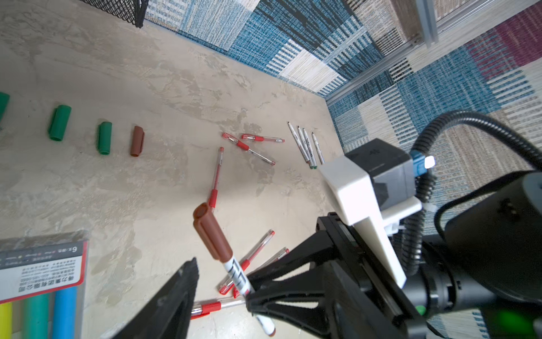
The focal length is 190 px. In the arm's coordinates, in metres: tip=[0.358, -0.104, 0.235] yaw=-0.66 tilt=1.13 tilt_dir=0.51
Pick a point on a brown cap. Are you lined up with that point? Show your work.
Brown cap: at (211, 232)
Where the gripper would land, going straight down: (152, 276)
Gap right in the image ≈ -0.016 m, ignoring height (the point only appears right of the landing spot because of the viewpoint)
Gap up in the image ≈ 0.021 m
Image right, in the arm's axes = (cos(yaw), sin(yaw)) = (cos(-0.66), sin(-0.66)) = (0.790, -0.613)
Image up, in the arm's axes = (-sin(yaw), cos(yaw)) = (0.613, 0.790)
Move = gap right × image right + gap up × image up = -0.016 × (0.790, -0.613) + 0.021 × (0.613, 0.790) = (0.000, 0.026) m
New position = tip + move = (0.358, -0.104) + (0.000, 0.026) = (0.358, -0.078) m
Distance to move = √(0.000² + 0.026²) = 0.026 m
Lined up (within 0.02 m)? 0.026 ≥ 0.02, so no
